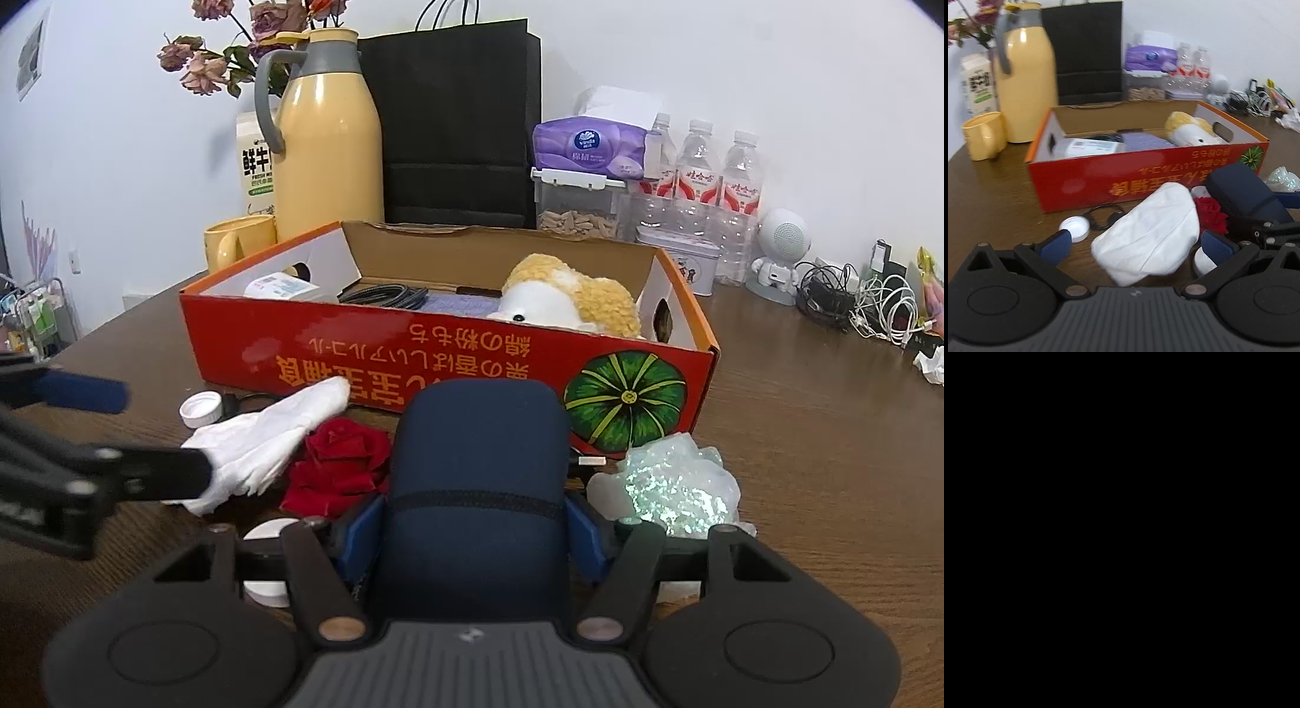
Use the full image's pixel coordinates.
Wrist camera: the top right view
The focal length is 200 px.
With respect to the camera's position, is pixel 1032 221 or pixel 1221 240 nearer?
pixel 1221 240

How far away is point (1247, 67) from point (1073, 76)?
68.0 centimetres

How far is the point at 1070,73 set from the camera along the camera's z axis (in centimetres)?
48.1

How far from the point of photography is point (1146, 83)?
51.0cm

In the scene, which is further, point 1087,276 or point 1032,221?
point 1032,221

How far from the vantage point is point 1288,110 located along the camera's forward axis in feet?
2.02

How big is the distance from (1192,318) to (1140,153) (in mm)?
177

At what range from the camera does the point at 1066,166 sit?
7.86 inches

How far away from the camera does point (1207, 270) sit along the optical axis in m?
0.16

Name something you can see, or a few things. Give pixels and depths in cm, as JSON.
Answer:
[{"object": "white cloth", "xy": [1152, 233], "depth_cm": 18.1}]

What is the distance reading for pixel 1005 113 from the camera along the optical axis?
0.37 meters

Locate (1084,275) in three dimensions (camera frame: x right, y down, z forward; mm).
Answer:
(-36, 89, 167)

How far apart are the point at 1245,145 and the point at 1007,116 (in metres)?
0.44

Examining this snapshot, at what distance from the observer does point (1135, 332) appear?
41 millimetres

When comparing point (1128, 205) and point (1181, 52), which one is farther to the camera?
point (1181, 52)

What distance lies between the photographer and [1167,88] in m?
0.60

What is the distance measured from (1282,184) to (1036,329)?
0.27m

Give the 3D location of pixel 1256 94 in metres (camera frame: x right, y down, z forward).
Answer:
(0.522, -0.332, 0.645)
